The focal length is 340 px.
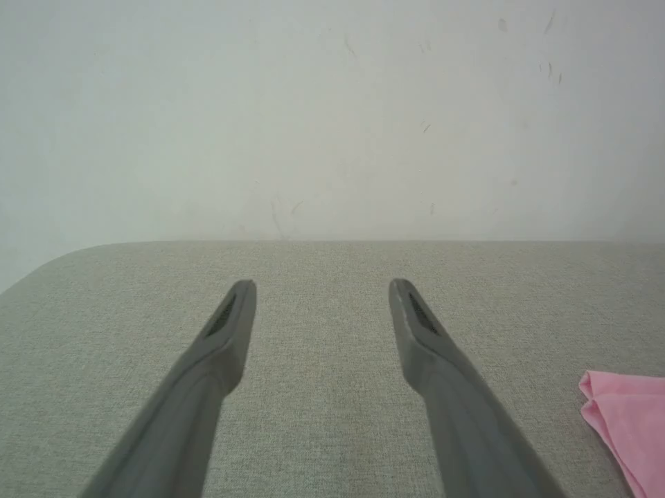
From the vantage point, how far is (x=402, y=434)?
7.97 inches

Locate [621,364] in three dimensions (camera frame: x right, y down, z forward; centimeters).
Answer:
(20.8, 8.4, 24.2)

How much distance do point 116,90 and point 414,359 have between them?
22.83 inches

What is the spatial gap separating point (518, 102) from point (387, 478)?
508mm

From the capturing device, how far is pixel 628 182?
21.37 inches

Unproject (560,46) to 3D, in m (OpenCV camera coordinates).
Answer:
(0.306, -0.273, 0.442)

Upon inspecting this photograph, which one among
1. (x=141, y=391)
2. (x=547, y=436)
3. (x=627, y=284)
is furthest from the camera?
(x=627, y=284)

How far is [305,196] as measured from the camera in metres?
0.565

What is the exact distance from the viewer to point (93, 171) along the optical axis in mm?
547

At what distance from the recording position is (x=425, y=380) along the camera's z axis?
0.079 m

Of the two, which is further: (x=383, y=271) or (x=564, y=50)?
(x=564, y=50)

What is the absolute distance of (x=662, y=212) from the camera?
570mm

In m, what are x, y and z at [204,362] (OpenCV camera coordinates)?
(-0.028, 0.025, 0.074)

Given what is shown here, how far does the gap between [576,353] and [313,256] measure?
0.867 feet

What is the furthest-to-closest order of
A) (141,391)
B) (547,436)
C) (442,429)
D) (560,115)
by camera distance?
(560,115) > (141,391) > (547,436) > (442,429)

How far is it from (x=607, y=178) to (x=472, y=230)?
22.7cm

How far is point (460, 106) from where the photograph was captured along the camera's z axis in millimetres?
487

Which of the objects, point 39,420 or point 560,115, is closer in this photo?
point 39,420

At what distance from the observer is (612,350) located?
25.5 cm

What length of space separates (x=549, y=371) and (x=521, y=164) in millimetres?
392

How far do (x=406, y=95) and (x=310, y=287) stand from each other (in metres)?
0.320

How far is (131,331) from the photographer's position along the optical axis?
28.9cm

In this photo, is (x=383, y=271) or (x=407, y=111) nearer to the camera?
(x=383, y=271)
